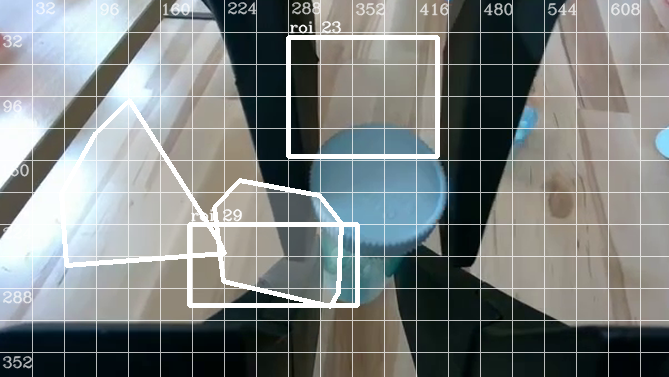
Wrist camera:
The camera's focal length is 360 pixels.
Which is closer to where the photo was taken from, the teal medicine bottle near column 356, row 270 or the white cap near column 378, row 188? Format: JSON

{"result": "white cap"}

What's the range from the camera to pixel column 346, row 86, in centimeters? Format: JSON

{"result_cm": 35.8}

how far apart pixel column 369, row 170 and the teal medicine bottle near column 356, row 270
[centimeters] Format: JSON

{"result_cm": 3.2}

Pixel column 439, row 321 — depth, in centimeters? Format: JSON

{"result_cm": 7.3}

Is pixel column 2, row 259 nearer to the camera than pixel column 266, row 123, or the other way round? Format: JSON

{"result": "pixel column 266, row 123"}

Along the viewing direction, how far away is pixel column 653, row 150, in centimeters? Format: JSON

{"result_cm": 29.1}

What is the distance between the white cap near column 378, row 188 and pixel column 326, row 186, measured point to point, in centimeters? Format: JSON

{"result_cm": 1.0}

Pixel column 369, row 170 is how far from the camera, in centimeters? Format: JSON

{"result_cm": 7.0}

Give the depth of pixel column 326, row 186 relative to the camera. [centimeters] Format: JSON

{"result_cm": 6.9}

